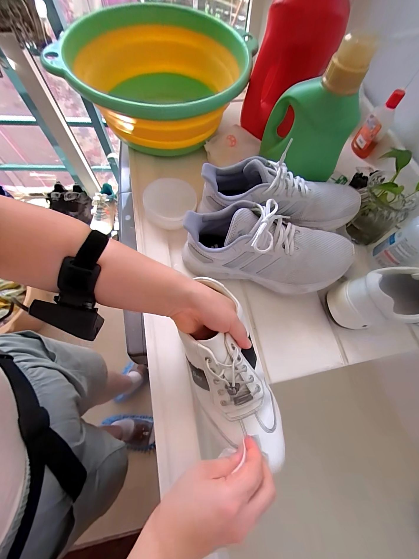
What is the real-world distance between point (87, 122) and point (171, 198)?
1.09 m

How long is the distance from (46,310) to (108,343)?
139.1cm

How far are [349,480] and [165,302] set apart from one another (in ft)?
1.95

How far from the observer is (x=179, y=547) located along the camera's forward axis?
8.20 inches

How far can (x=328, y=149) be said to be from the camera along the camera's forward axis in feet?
1.32

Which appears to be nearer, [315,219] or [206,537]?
[206,537]

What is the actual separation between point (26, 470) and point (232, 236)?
1.267 feet

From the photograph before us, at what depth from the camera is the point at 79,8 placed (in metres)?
1.26

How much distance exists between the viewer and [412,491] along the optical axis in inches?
18.67

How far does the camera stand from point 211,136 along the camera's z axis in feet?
1.77

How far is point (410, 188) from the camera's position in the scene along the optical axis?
412 mm

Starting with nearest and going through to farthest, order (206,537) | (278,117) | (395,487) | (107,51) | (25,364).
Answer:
(206,537)
(25,364)
(278,117)
(395,487)
(107,51)

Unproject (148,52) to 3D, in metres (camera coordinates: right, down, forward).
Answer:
(-0.155, -0.571, 0.585)

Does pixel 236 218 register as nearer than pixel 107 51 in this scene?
Yes

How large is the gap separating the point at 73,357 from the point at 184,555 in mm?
433

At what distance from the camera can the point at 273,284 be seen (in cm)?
38.8

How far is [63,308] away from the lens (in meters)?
0.25

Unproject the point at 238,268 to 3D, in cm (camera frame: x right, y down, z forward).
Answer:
(4.7, -1.8, 37.0)

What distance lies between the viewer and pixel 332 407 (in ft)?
1.85

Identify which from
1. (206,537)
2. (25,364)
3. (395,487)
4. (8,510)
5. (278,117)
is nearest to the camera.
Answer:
(206,537)

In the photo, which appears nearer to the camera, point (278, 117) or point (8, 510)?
point (8, 510)

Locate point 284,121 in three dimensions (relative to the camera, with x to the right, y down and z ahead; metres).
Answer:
(0.136, -0.287, 0.422)

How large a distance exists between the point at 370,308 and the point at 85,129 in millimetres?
2209
